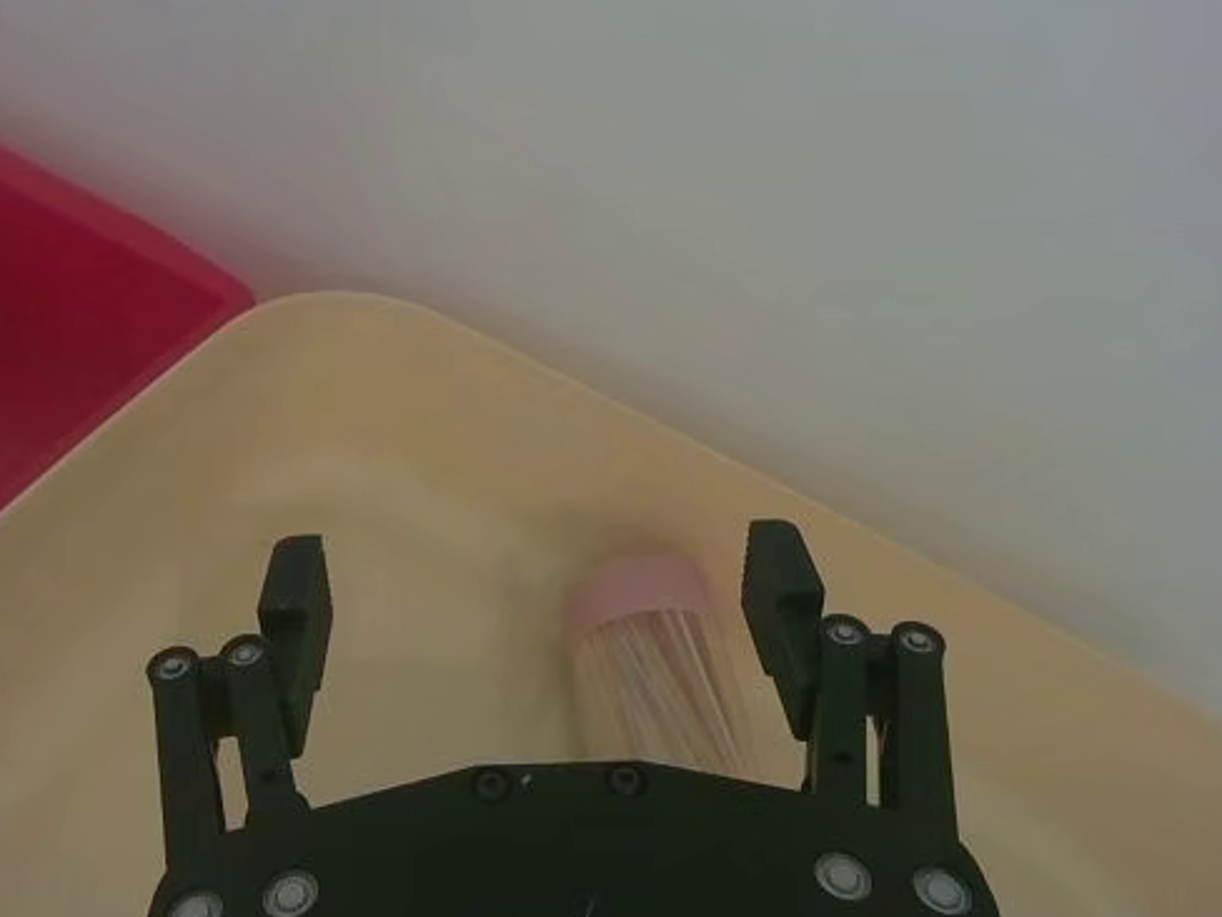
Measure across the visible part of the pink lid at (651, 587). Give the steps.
True span ≈ 4.5 cm
Edges: (567, 607), (699, 576)
Span in the image = √((699 - 567)² + (607 - 576)²) = 136 px
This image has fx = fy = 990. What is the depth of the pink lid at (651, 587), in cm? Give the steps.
Depth = focal length × true span / span in the image = 990 × 4.5 / 136 = 32.8 cm
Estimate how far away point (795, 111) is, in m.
0.25
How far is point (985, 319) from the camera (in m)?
0.26
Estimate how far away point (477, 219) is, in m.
0.31
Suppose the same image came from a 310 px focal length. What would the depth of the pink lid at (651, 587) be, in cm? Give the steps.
Depth = focal length × true span / span in the image = 310 × 4.5 / 136 = 10.3 cm
